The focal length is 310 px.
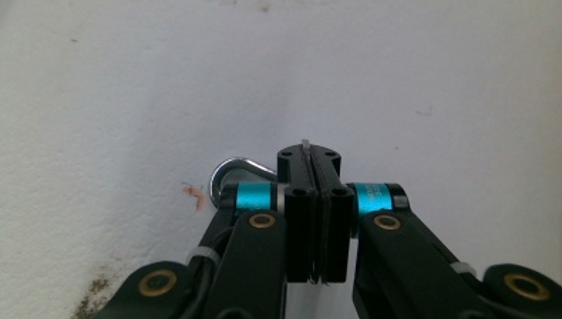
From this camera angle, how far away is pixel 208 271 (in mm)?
64

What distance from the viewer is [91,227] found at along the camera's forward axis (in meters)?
0.12

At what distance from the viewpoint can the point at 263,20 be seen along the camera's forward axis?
142mm

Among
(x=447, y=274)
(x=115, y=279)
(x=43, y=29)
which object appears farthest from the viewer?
(x=43, y=29)

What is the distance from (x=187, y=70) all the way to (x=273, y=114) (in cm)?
4.4

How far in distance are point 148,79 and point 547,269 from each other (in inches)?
7.16

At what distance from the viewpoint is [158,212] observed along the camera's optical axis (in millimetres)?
123

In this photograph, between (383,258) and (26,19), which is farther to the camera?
(26,19)

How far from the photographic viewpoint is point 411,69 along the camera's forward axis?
139mm

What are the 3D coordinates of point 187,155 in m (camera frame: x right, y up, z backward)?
(-0.039, 0.002, -0.128)

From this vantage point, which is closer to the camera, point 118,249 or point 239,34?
point 118,249

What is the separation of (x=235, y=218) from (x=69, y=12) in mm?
136

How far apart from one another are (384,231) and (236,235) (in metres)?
0.03

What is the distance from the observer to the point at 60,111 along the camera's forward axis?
0.431ft

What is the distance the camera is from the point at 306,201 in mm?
80

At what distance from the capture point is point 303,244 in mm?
82

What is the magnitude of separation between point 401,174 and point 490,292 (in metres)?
0.07

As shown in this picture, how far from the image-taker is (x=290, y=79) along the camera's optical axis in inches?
5.37

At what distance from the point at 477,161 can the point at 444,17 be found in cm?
7.0

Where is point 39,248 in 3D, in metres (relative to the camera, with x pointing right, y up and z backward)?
(-0.095, -0.035, -0.119)

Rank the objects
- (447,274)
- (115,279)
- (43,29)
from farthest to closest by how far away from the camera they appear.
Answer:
(43,29)
(115,279)
(447,274)

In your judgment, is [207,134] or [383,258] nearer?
[383,258]

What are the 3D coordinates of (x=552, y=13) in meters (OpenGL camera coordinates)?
(0.129, 0.069, -0.147)
